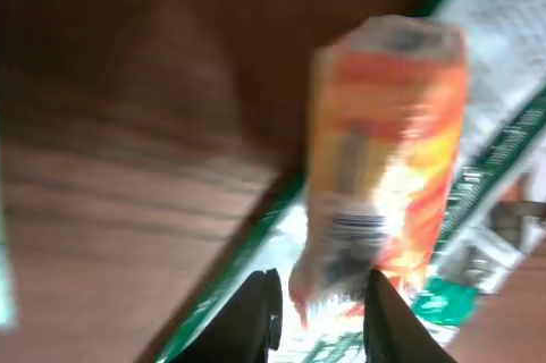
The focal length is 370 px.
- remaining gripper advance to the green bag at (542, 57): 6 cm
- wrist frame vert delta from the gripper's centerline to the green bag at (542, 57): up 5 cm
- the green bag at (542, 57) left or right of hand: right
- the orange snack packet at (383, 149) left/right of gripper: right
- Vertical direction from the gripper's centerline to the orange snack packet at (383, 149) in wrist view: up
